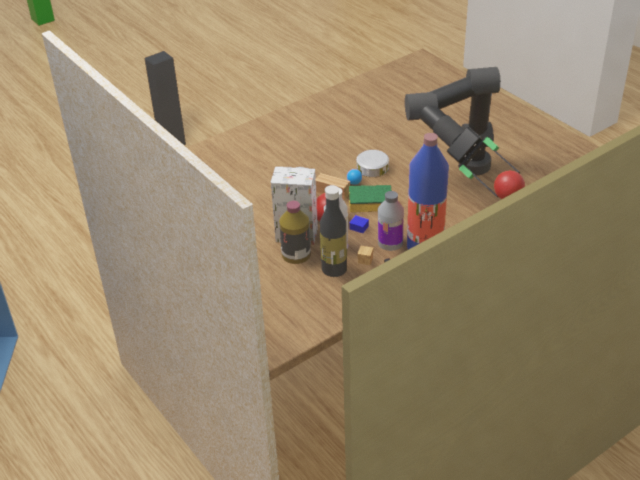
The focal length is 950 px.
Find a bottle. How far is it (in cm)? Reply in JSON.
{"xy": [333, 236], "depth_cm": 212.7}
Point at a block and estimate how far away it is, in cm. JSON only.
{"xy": [330, 180], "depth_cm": 242.7}
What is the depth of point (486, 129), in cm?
242.6
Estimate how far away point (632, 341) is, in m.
2.344
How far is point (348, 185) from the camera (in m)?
2.424
